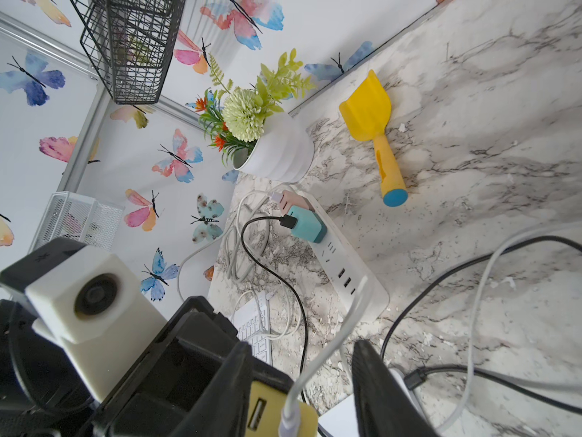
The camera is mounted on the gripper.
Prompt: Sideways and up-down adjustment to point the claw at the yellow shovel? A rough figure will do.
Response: Right 0.10 m and up 0.06 m

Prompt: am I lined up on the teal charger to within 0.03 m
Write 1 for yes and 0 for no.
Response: 0

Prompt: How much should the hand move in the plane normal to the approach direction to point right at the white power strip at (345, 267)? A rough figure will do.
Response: Right 0.06 m and down 0.09 m

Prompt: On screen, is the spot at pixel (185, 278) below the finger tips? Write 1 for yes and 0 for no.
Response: 0

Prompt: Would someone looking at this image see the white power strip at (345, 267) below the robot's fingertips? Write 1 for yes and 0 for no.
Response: 0

